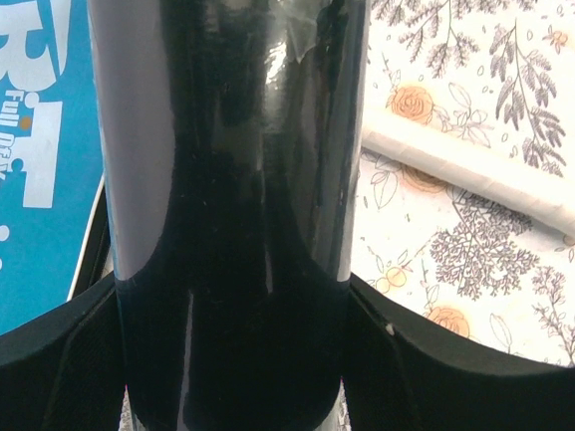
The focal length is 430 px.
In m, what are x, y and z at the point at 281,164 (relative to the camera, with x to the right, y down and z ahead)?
(-0.001, -0.010, 0.083)

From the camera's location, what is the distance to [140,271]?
96mm

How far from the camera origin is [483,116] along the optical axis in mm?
290

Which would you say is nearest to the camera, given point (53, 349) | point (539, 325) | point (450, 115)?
point (53, 349)

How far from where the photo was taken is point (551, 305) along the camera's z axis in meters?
0.27

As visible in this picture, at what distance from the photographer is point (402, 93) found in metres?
0.30

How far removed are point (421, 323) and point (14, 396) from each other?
0.08 meters

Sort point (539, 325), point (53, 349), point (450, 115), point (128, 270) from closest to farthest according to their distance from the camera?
point (53, 349)
point (128, 270)
point (539, 325)
point (450, 115)

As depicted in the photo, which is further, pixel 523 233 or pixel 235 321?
pixel 523 233

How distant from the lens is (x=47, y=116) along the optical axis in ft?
1.02

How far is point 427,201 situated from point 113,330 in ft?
0.75

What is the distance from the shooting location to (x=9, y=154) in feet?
1.01

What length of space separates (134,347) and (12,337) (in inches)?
1.22

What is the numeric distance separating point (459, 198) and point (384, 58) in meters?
0.11

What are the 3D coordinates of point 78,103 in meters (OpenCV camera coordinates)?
(-0.157, -0.084, 0.305)

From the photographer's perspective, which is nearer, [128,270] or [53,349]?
[53,349]

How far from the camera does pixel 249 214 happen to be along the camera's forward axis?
0.280 ft

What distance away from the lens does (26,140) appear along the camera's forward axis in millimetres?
310

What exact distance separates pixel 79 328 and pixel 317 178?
0.06 metres

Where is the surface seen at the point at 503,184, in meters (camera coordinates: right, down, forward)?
(0.124, -0.018, 0.261)

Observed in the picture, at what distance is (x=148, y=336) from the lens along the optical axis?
0.328 feet

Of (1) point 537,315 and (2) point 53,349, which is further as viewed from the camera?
(1) point 537,315

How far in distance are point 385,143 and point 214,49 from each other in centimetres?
21.8
